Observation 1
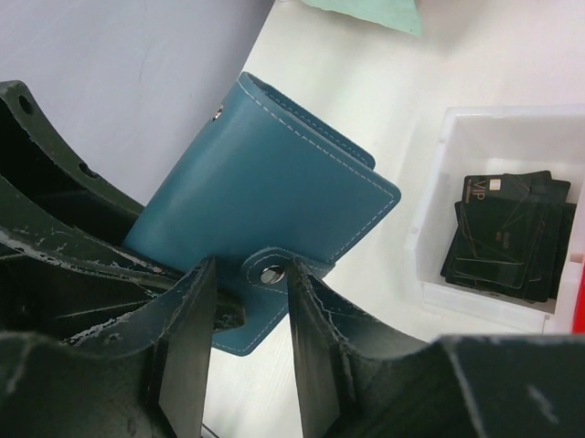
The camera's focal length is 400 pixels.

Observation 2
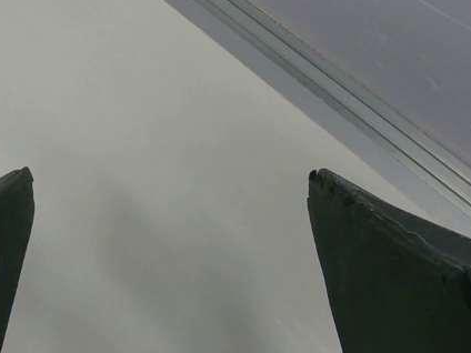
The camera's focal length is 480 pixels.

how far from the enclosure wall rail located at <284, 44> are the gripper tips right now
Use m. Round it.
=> It measures 0.20 m.
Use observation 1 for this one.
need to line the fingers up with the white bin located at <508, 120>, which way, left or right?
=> Going by the photo, right.
